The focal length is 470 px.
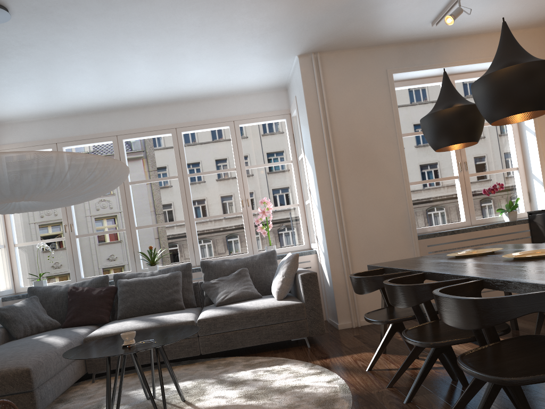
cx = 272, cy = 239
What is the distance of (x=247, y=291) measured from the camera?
4.59 m

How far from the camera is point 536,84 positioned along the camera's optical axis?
2297 mm

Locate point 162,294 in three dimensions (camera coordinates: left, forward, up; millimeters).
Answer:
(1097, 4674, -544)

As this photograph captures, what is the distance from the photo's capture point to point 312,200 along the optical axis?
513 cm

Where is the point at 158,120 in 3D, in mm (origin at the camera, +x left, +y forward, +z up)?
(1342, 5560, 1409)

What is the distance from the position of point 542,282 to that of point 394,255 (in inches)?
125

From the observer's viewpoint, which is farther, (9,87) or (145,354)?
(9,87)

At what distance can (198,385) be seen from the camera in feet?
11.3

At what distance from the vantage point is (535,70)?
7.49 ft

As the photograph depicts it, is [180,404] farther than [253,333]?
No

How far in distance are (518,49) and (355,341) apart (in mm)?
2584

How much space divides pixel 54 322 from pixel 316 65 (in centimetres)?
363

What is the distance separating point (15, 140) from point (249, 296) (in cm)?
333

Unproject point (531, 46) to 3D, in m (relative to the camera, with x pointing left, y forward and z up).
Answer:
(-2.74, 4.97, 2.04)

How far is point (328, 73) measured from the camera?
477cm

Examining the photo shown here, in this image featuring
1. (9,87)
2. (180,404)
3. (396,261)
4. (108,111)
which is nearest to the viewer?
(180,404)

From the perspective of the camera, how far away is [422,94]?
1982 inches

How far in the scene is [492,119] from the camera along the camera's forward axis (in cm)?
247

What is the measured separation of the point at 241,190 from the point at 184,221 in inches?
30.4

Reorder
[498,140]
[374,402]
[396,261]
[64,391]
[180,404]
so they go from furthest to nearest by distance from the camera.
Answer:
1. [498,140]
2. [64,391]
3. [396,261]
4. [180,404]
5. [374,402]

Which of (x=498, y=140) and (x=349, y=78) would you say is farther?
(x=498, y=140)

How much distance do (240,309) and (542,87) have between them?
279cm

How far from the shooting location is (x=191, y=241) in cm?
555
